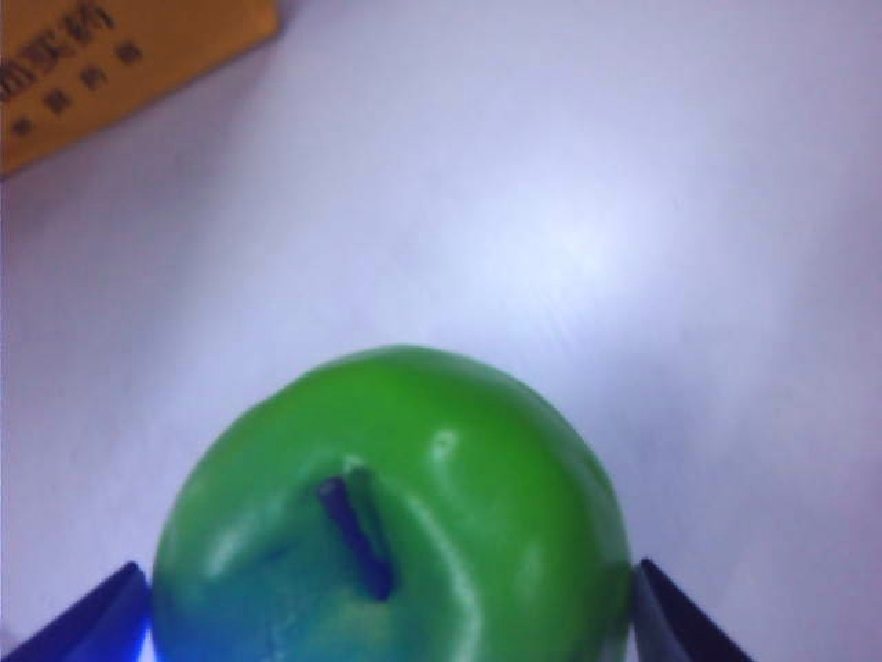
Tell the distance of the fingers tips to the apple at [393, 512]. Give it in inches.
0.7 inches
